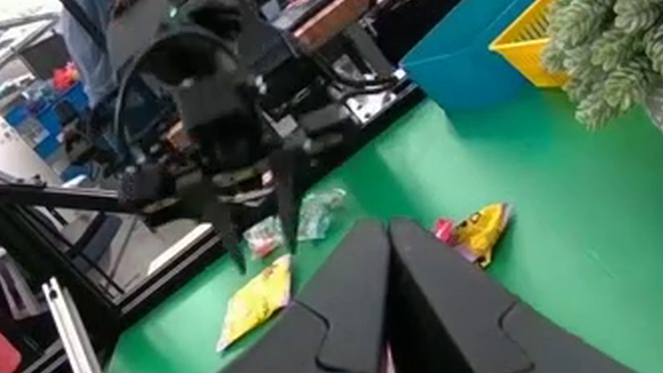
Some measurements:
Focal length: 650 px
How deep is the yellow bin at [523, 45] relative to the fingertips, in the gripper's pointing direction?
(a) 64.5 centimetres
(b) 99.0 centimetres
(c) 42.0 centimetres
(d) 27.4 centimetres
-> c
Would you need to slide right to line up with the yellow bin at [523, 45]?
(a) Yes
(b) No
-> a
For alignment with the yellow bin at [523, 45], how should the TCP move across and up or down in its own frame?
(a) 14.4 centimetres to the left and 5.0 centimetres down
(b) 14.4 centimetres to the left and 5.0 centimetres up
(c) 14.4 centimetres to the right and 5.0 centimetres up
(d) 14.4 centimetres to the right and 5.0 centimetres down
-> d
